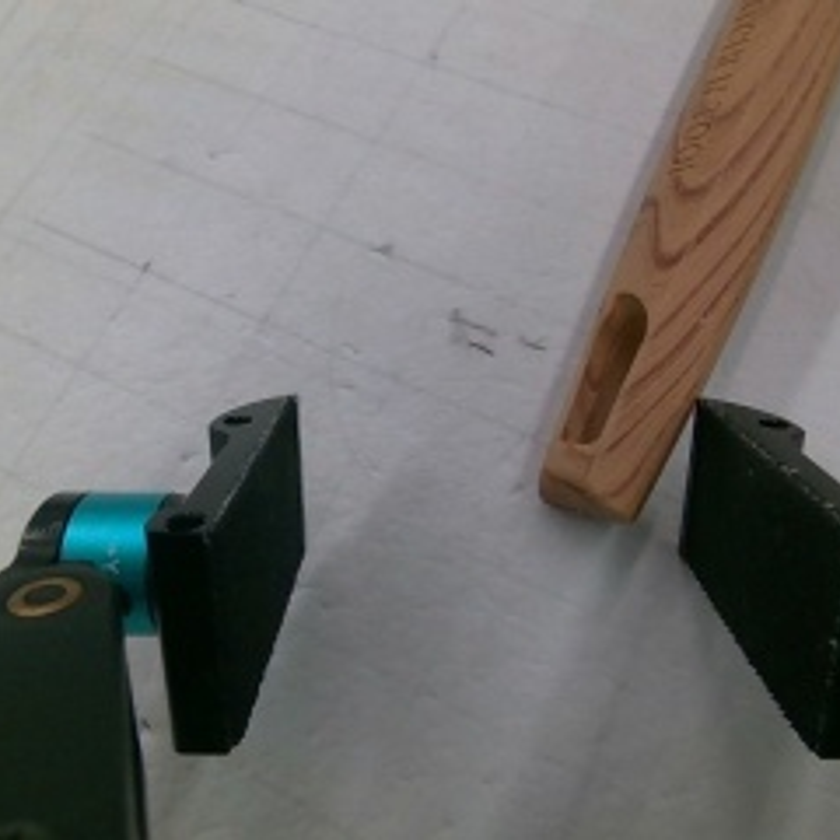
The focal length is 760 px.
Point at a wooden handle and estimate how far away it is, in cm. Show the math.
Position in the image: (736, 152)
Edges: (634, 221), (753, 271)
Size in the image = sqrt((753 - 634)^2 + (271 - 221)^2) = 129 px
Physical size: about 1.8 cm
Depth = focal length * physical size / size in the image = 760 * 1.8 / 129 = 10.6 cm
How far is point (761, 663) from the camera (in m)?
0.074
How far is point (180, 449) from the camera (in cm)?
11.7
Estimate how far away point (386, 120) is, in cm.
13.8
